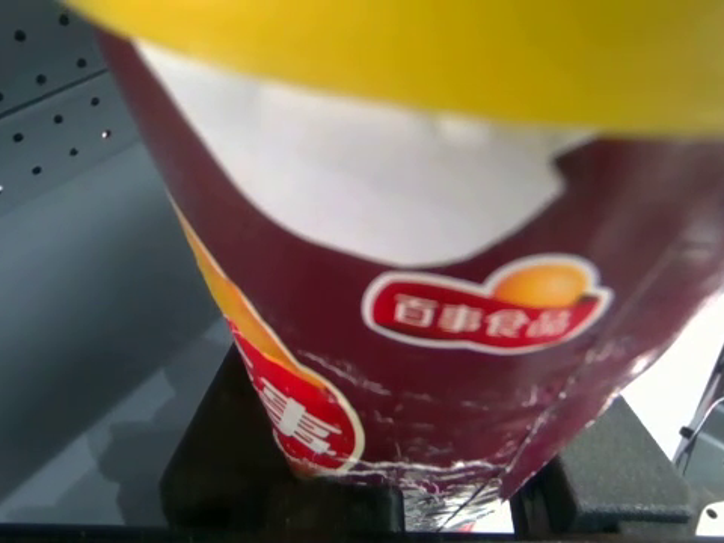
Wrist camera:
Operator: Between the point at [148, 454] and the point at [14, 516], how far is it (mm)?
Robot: ~49 millimeters.
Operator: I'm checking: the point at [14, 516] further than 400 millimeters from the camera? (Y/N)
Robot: N.
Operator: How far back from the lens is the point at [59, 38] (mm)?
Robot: ~212 millimeters.
